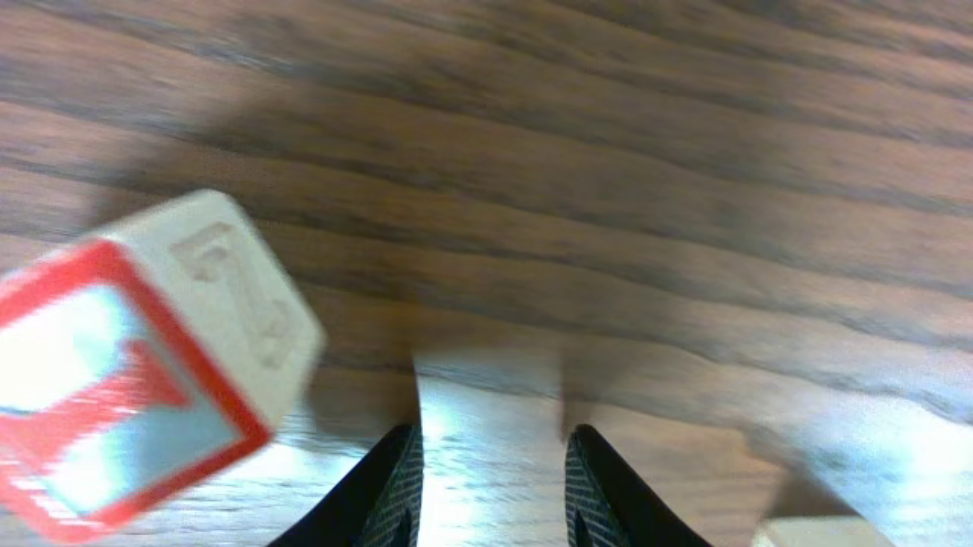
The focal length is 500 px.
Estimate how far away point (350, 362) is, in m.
0.089
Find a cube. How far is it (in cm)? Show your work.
Location: (163, 335)
Endpoints: (69, 248), (198, 479)
Size in the image = sqrt((198 - 69)^2 + (479 - 248)^2) = 265 px
Actual size ≈ 2.9 cm
Distance = focal length * actual size / size in the image = 500 * 2.9 / 265 = 5.5 cm
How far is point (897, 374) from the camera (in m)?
0.108
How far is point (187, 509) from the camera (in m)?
0.093
